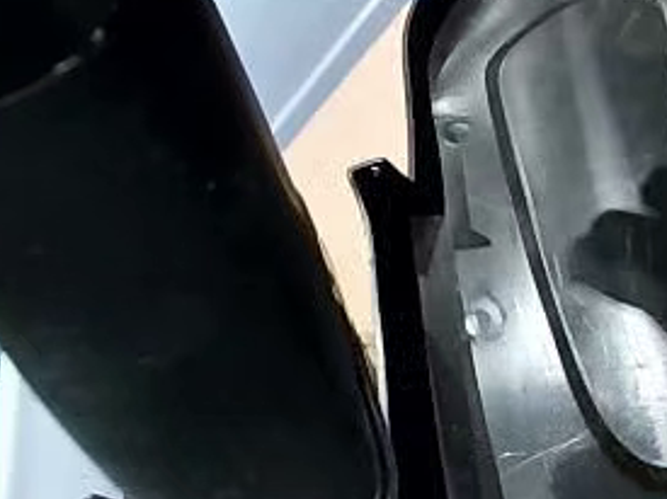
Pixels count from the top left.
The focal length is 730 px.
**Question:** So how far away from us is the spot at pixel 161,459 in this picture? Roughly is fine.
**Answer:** 8 cm

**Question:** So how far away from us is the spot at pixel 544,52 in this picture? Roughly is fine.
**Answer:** 27 cm

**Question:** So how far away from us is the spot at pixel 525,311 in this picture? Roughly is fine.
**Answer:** 24 cm

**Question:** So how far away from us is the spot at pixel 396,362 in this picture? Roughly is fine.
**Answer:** 25 cm

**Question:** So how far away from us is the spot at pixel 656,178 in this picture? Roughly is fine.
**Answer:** 22 cm

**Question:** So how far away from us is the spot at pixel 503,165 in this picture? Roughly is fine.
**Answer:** 26 cm

